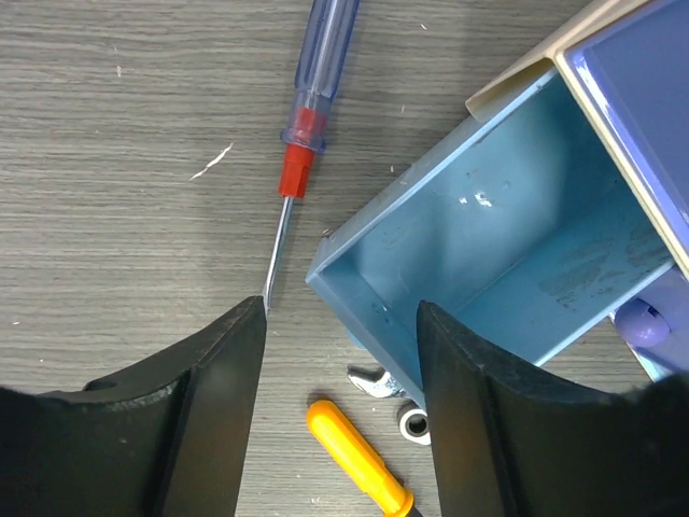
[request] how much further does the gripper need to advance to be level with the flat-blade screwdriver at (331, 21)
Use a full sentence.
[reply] Measured along the approach axis, the fingertips are short of the flat-blade screwdriver at (331, 21) by 0.100 m.
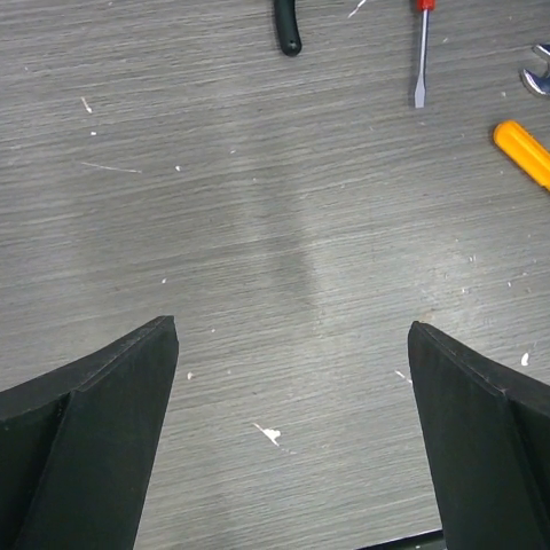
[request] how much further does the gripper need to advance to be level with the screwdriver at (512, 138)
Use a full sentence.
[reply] Measured along the approach axis, the fingertips are short of the screwdriver at (512, 138) by 0.176 m.
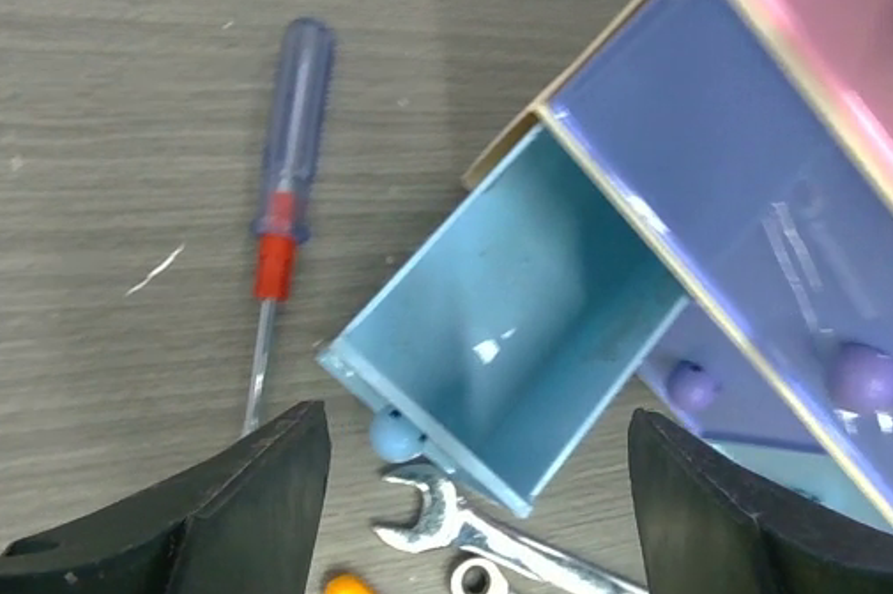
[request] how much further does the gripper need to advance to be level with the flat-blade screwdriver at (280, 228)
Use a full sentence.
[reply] Measured along the approach axis, the fingertips are short of the flat-blade screwdriver at (280, 228) by 0.100 m.
